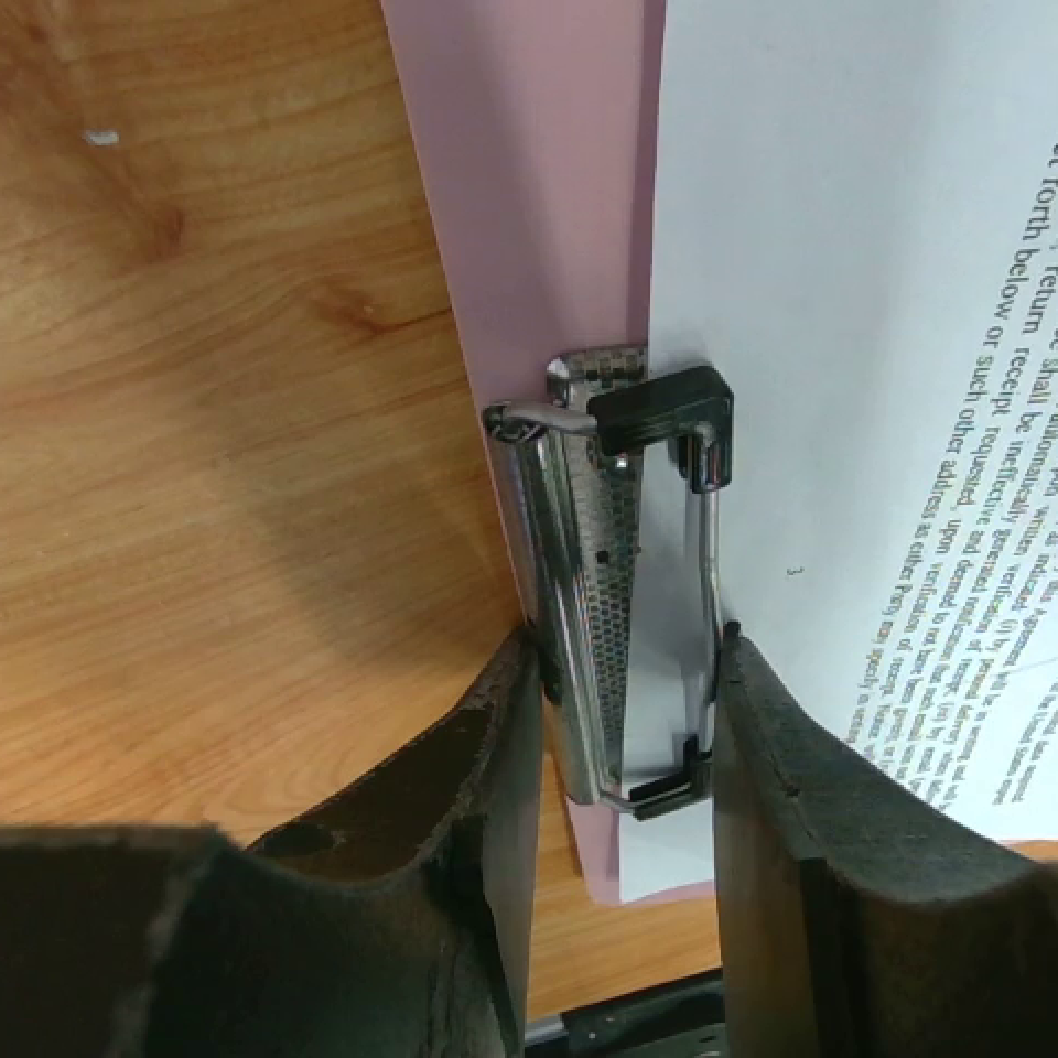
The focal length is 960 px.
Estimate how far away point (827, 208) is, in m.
0.101
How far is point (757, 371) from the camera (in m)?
0.115
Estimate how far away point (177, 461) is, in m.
0.109
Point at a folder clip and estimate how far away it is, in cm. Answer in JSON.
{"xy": [567, 446], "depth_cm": 11.3}
